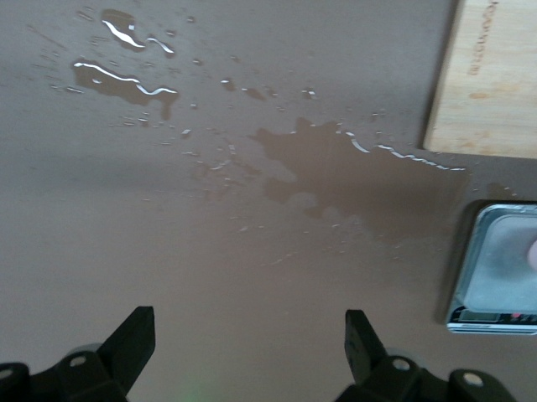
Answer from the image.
> how far left-right is the spill at [92, 75] relative to the hand
Answer in millimetres. Roughly is fine. Number only. Positive means right.
-189
> Going 100 mm along the direction the fingers point: short of the cutting board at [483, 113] still? Write 1 for yes and 0 for no.
1
> How far apart are the fingertips and the scale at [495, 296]? Answer in millimetres. Roughly is fine. Number only.
407
> Robot, how far forward along the gripper's axis is the spill at [92, 75] from your fingertips? Answer in millimetres. Roughly is fine. Number only.
212
> Before grasping the cutting board, what lateral and vertical alignment move is needed? Answer in millimetres. Roughly is fine. Number only. Count right and up as positive.
(+247, +146)
> In the wrist-mounted camera's frame, is an up or a down shift needed to point at the spill at [92, 75]?
up
